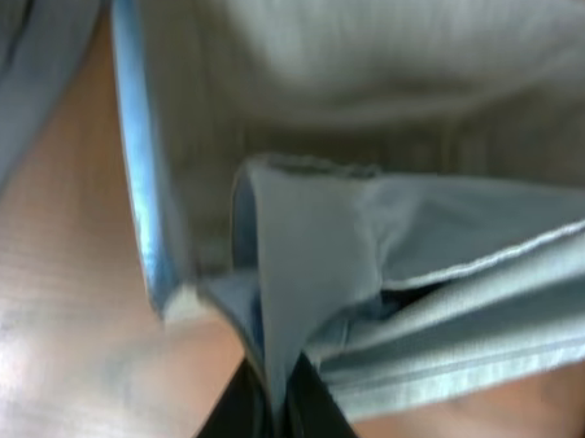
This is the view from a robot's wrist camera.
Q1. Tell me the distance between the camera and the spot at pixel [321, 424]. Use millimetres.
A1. 61

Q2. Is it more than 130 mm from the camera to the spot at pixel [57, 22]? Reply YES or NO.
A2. YES.

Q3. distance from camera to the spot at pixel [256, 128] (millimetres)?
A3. 279

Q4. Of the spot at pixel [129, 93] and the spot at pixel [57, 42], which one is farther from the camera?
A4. spot at pixel [129, 93]

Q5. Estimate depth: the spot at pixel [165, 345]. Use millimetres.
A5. 264

